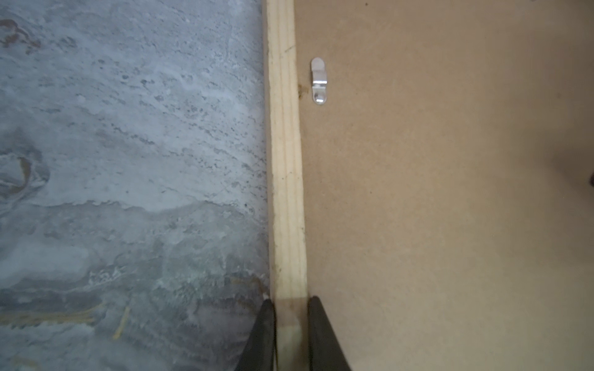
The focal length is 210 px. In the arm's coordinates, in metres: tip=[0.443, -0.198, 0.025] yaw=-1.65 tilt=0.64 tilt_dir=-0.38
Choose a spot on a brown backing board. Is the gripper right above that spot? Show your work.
Brown backing board: at (448, 137)
Spot straight below the gripper: (289, 312)
Offset right in the picture ≈ 0.098 m
Offset up in the picture ≈ 0.086 m
Picture right, in the arm's axes = (cos(yaw), sin(yaw)) = (cos(-1.65), sin(-1.65)) = (-0.079, -0.997)
Picture up, in the arm's axes = (-sin(yaw), cos(yaw)) = (0.997, -0.079)
Move = offset right × picture right + offset up × picture up = 0.098 × (-0.079, -0.997) + 0.086 × (0.997, -0.079) = (0.078, -0.104) m
Goal = tip + move = (0.443, -0.198) + (0.078, -0.104) = (0.521, -0.302) m
Distance to move = √(0.078² + (-0.104)²) = 0.130 m
Lined up (within 0.02 m)? 0.130 ≥ 0.02, so no
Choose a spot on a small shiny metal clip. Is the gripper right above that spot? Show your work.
Small shiny metal clip: at (318, 67)
Spot straight below the gripper: (289, 312)
Offset right in the picture ≈ 0.016 m
Offset up in the picture ≈ 0.116 m
Picture right, in the arm's axes = (cos(yaw), sin(yaw)) = (cos(-1.65), sin(-1.65)) = (-0.079, -0.997)
Picture up, in the arm's axes = (-sin(yaw), cos(yaw)) = (0.997, -0.079)
Move = offset right × picture right + offset up × picture up = 0.016 × (-0.079, -0.997) + 0.116 × (0.997, -0.079) = (0.114, -0.025) m
Goal = tip + move = (0.443, -0.198) + (0.114, -0.025) = (0.557, -0.223) m
Distance to move = √(0.114² + (-0.025)²) = 0.117 m
Lined up (within 0.02 m)? 0.117 ≥ 0.02, so no
